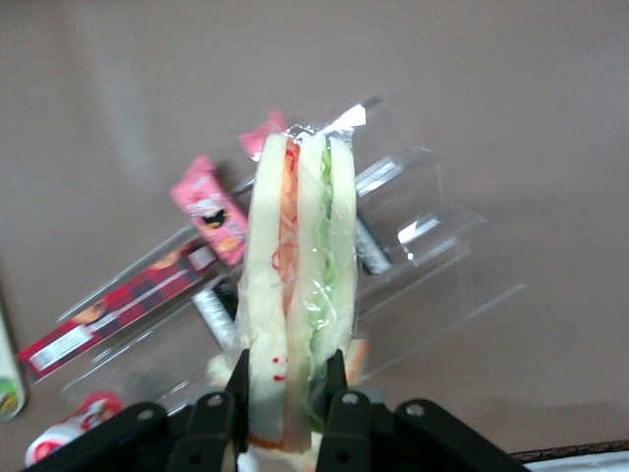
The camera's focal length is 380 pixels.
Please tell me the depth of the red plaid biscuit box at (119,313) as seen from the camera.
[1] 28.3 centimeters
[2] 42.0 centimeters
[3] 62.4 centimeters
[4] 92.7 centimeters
[2] 42.0 centimeters
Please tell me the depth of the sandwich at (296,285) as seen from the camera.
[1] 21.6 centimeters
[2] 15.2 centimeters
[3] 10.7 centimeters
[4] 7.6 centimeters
[2] 15.2 centimeters
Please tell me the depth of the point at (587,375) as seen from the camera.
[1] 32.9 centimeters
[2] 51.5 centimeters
[2] 51.5 centimeters
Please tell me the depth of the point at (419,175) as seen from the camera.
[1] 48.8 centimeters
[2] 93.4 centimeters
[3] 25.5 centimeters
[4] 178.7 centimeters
[1] 48.8 centimeters
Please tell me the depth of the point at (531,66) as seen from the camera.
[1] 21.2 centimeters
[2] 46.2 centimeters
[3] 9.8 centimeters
[2] 46.2 centimeters
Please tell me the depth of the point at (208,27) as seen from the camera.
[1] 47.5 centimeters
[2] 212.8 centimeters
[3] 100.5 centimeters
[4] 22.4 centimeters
[1] 47.5 centimeters
